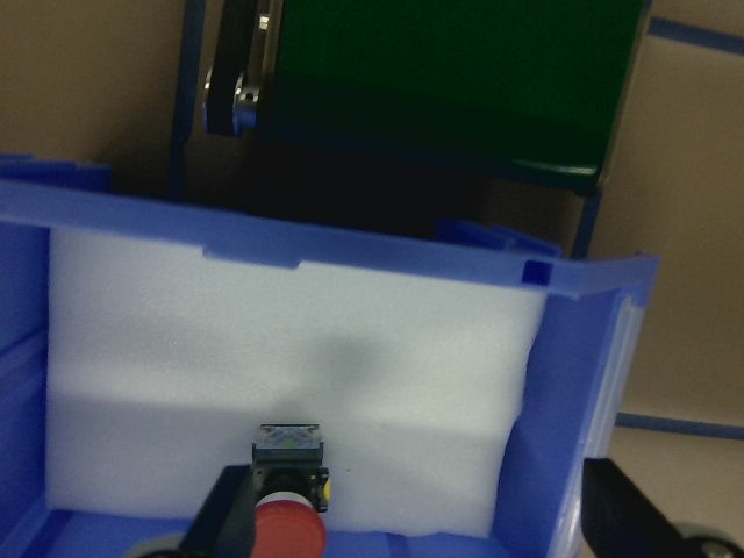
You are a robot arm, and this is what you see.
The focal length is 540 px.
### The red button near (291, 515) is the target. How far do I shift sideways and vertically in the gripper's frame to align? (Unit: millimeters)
left 50 and down 60

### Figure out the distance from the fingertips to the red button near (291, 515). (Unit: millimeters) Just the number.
113

